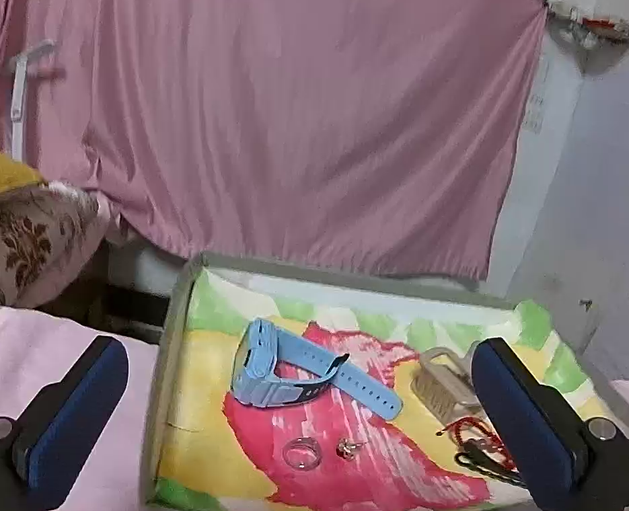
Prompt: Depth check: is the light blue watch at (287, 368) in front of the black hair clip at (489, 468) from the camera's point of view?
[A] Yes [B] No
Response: [B] No

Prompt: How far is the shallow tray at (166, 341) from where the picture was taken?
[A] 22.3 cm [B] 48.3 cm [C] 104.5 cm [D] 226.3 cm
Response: [A] 22.3 cm

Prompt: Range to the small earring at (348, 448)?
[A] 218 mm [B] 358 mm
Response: [A] 218 mm

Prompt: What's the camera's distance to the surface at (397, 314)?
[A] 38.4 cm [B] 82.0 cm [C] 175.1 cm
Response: [A] 38.4 cm

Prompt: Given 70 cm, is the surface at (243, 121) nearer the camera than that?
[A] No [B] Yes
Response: [A] No

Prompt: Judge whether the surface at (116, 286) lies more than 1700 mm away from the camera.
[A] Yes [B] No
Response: [B] No

